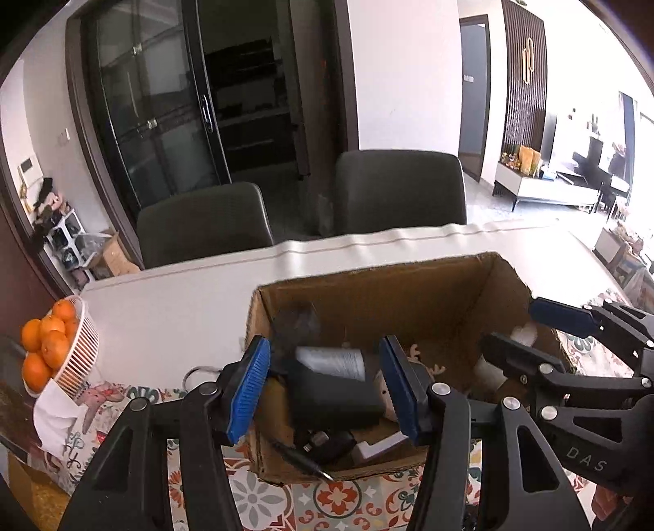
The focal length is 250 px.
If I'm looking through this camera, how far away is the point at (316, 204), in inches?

62.9 inches

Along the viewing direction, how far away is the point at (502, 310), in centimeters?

20.7 centimeters

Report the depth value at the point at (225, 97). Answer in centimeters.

234.3 centimeters

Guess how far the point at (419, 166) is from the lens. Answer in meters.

0.613 meters

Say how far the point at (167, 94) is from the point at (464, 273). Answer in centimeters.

153.0 centimeters

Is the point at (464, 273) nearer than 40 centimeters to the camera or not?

yes

